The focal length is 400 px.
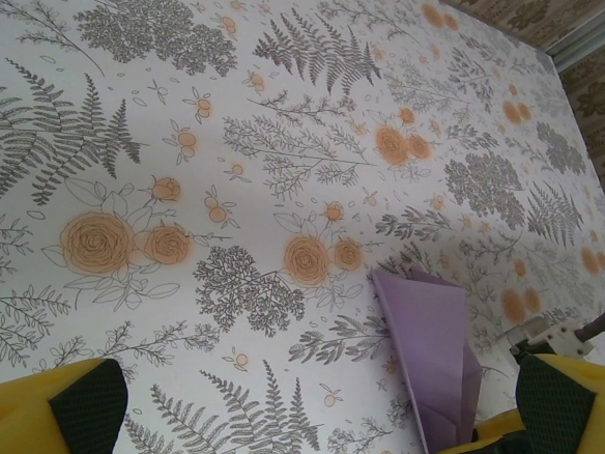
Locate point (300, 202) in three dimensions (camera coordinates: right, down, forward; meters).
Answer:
(-0.001, -0.020, 0.335)

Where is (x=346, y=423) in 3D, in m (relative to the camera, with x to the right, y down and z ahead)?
(0.032, 0.142, 0.290)

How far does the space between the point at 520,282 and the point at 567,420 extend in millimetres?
430

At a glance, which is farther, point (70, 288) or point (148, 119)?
point (148, 119)

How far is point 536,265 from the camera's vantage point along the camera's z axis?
48.3 cm

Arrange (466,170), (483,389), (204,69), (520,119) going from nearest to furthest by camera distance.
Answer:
1. (204,69)
2. (483,389)
3. (466,170)
4. (520,119)

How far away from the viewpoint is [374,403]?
0.31 meters

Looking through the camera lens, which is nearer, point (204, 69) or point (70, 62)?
point (70, 62)

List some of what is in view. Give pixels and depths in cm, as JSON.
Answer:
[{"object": "plane", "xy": [433, 341], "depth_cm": 32.3}]

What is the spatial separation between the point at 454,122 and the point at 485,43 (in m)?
0.22

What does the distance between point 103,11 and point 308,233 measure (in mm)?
227

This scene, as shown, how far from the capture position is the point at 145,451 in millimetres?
224

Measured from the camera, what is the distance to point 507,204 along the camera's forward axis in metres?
0.49

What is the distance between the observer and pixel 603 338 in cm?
50.7

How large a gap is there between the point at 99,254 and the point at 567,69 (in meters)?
0.91

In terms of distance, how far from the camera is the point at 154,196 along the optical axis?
10.82 inches

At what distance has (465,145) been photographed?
0.49 m

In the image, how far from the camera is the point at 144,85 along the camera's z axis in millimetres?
298
